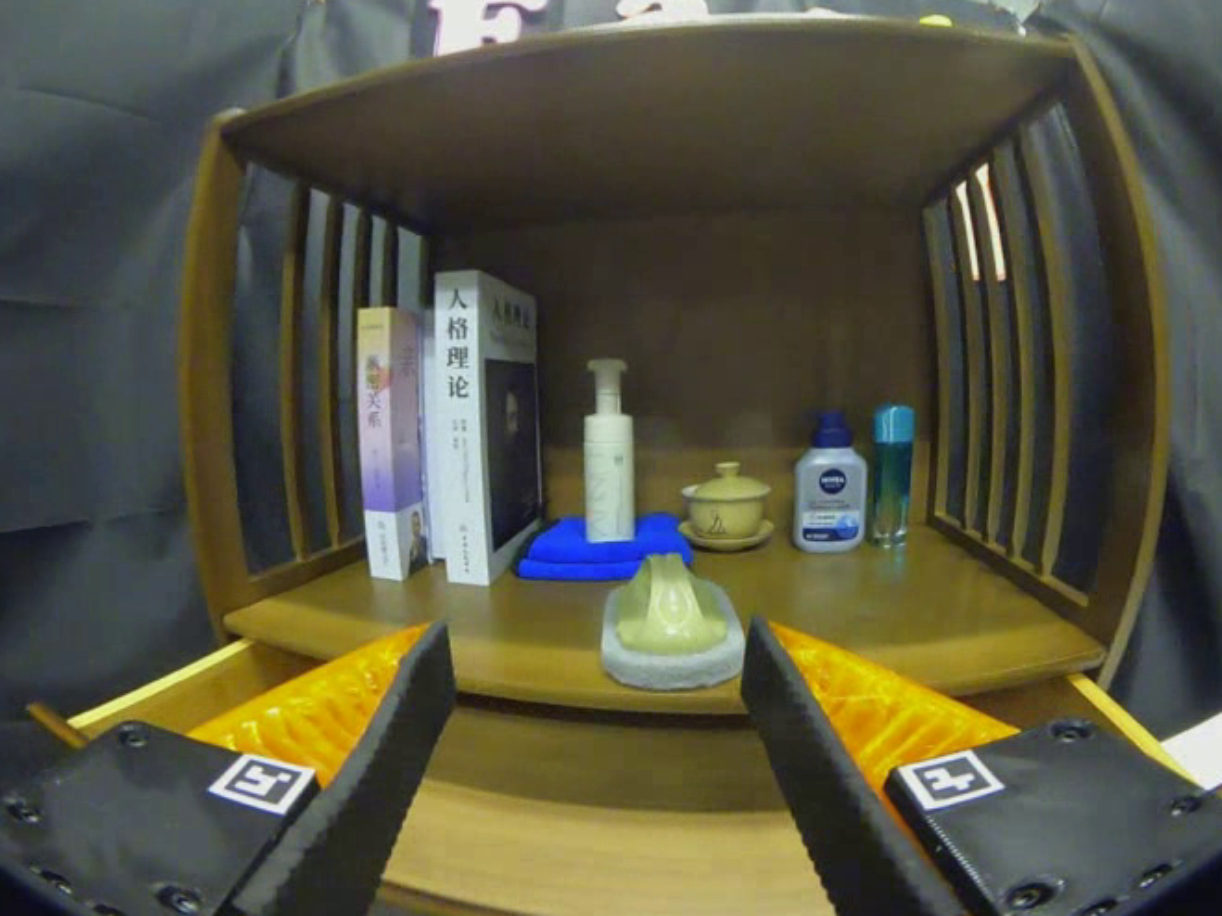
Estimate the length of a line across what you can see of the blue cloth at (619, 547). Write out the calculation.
True size ~ 12.9 cm
Endpoints: (524, 554), (689, 543)
Apparent size = sqrt((689 - 524)**2 + (554 - 543)**2) = 165 px
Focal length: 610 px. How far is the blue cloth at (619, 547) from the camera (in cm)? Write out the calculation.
Depth = focal length * true size / apparent size = 610 * 12.9 / 165 = 47.7 cm
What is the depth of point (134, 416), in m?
0.706
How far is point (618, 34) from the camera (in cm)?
27.5
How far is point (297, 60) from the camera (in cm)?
107.5
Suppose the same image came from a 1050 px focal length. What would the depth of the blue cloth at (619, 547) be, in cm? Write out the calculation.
Depth = focal length * true size / apparent size = 1050 * 12.9 / 165 = 82.1 cm
